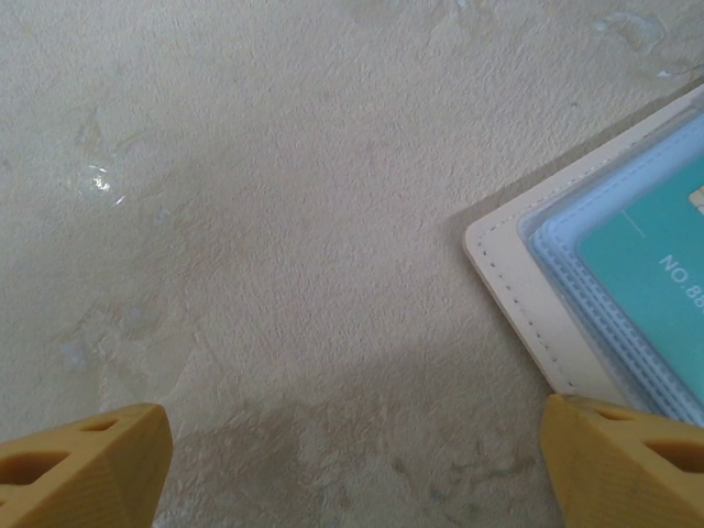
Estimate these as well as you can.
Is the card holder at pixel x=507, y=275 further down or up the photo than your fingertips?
up
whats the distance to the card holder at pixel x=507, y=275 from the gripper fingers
4.8 cm
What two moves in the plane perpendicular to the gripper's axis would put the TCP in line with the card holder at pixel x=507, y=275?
3.6 cm right, 2.5 cm up
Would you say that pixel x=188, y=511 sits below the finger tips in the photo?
yes
